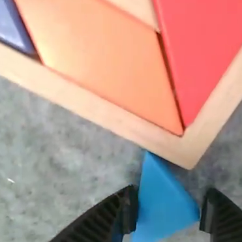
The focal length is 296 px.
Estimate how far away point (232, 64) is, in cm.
9.0
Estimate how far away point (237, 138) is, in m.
0.111
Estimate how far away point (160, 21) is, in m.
0.084
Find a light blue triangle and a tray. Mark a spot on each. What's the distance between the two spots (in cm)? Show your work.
Light blue triangle: at (164, 211), depth: about 10.9 cm
Tray: at (109, 117), depth: about 9.7 cm
Gap across the image: about 3.8 cm
Depth gap = 10.9 - 9.7 = 1.2 cm
Distance = sqrt(gap across the image^2 + depth gap^2) = sqrt(3.8^2 + 1.2^2) = 4.0 cm
